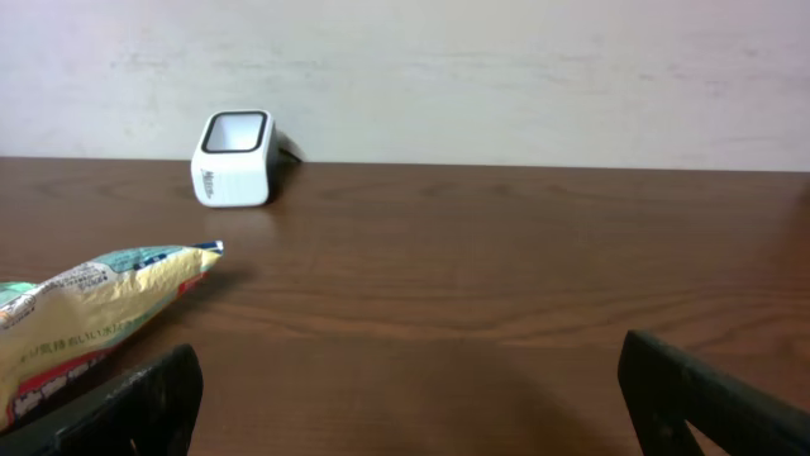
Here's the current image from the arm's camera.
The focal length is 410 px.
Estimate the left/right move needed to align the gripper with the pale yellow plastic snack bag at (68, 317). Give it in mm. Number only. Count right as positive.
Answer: -204
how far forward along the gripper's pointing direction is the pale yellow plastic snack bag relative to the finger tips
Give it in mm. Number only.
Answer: 129
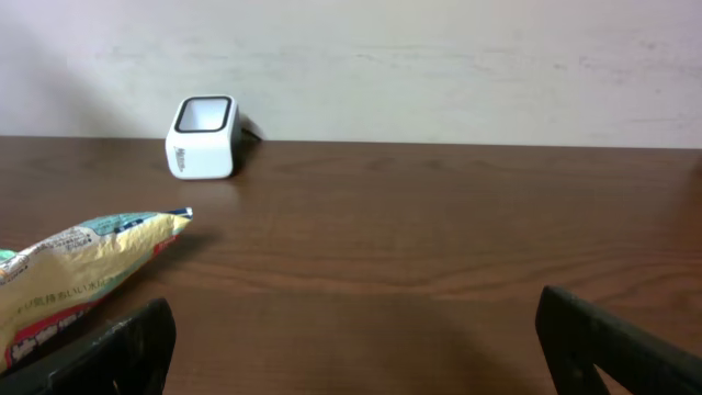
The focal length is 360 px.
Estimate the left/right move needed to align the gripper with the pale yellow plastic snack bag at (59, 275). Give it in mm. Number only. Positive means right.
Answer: -204
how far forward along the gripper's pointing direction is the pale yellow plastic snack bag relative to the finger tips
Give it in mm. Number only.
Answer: 129
